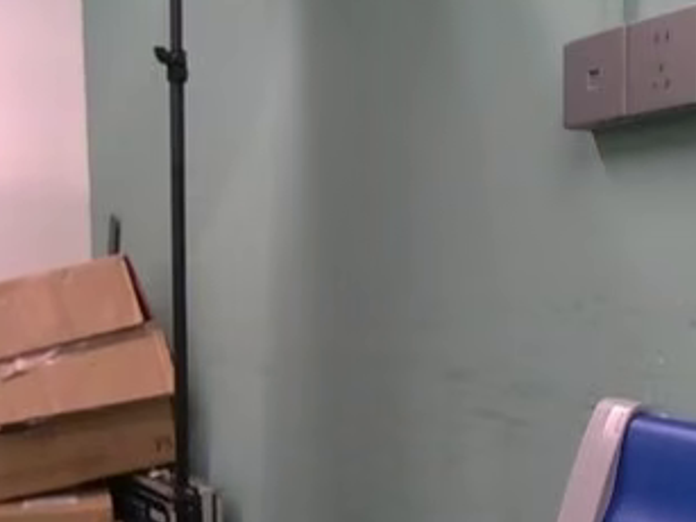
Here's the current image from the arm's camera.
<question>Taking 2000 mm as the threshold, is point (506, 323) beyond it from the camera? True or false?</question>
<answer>False.</answer>
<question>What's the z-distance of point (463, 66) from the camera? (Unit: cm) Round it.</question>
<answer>Its depth is about 113 cm.</answer>
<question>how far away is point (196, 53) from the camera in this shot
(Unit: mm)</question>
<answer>The depth is 1925 mm.</answer>
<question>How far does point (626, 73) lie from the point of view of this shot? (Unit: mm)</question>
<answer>Its depth is about 847 mm.</answer>
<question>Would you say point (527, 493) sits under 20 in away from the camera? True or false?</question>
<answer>False.</answer>
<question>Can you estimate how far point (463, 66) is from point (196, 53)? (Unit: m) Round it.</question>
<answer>I get 0.93 m.</answer>
